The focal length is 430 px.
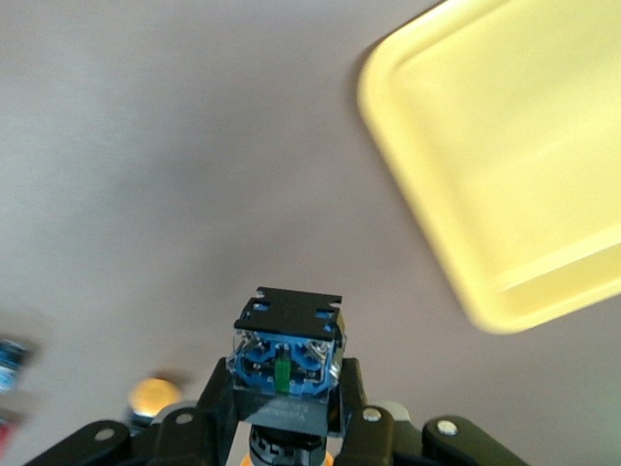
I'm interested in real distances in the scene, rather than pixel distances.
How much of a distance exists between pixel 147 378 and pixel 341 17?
374 millimetres

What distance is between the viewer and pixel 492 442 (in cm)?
10.3

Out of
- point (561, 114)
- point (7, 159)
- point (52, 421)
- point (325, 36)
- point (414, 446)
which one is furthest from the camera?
point (52, 421)

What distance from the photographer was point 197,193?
0.33 meters

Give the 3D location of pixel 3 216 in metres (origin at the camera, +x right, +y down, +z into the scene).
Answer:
(-0.243, -0.013, 0.339)

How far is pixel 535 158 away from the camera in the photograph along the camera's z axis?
0.31 meters

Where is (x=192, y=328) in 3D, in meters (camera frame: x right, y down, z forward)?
(-0.108, 0.088, 0.397)

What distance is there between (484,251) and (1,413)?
20.26 inches

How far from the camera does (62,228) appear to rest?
34.4 cm

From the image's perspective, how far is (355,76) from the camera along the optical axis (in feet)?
0.93

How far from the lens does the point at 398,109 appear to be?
28.1cm

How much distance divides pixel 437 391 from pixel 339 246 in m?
0.20

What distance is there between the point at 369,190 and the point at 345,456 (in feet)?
0.81

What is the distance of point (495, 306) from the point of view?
1.175ft

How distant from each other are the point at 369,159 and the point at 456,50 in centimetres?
9.2

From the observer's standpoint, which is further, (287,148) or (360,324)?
(360,324)

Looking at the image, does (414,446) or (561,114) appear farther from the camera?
(561,114)

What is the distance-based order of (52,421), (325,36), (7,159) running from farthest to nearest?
1. (52,421)
2. (7,159)
3. (325,36)

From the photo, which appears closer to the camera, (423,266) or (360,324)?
(423,266)

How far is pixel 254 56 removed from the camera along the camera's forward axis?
10.89 inches

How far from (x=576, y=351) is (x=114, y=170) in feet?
1.45

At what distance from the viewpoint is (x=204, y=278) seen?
0.37 meters

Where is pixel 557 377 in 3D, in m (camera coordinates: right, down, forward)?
(0.249, 0.145, 0.426)
